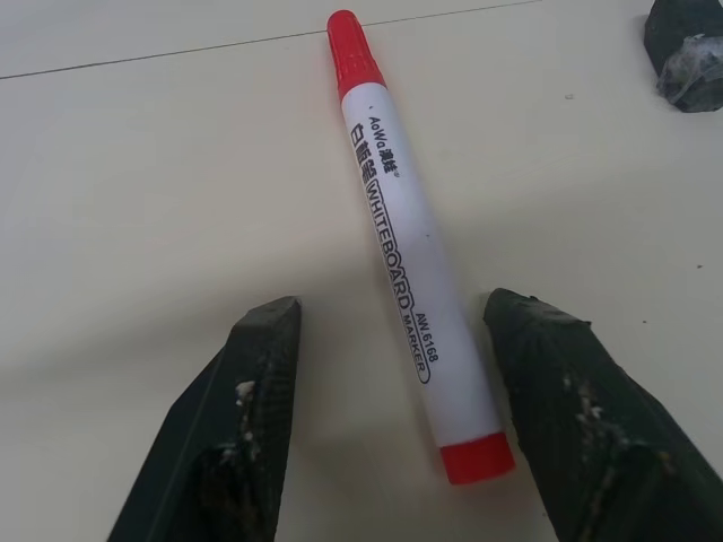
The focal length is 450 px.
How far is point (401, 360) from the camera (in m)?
0.103
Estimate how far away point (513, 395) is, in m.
0.093
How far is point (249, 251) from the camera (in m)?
0.116
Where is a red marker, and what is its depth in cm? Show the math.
Pixel: (401, 260)
Opposite edges: (381, 254), (440, 236)
Apparent size = √((440 - 381)² + (254 - 236)²) = 62 px
True size ≈ 1.4 cm
Distance from the camera = focal length × true size / apparent size = 450 × 1.4 / 62 = 10.2 cm
